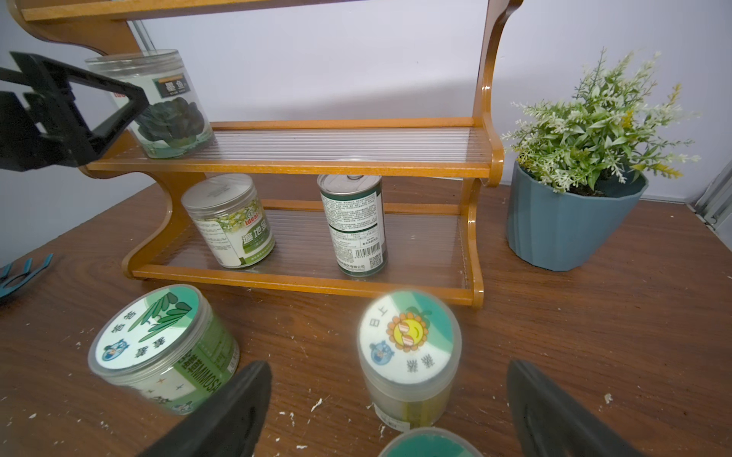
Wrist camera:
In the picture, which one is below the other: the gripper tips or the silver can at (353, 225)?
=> The gripper tips
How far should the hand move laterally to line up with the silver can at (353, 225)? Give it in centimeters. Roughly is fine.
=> Left by 3 centimeters
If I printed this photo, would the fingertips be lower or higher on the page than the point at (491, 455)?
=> Higher
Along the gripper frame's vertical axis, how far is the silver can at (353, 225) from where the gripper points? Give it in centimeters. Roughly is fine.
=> Down by 4 centimeters
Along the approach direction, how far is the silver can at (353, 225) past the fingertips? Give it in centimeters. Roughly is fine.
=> Around 21 centimeters
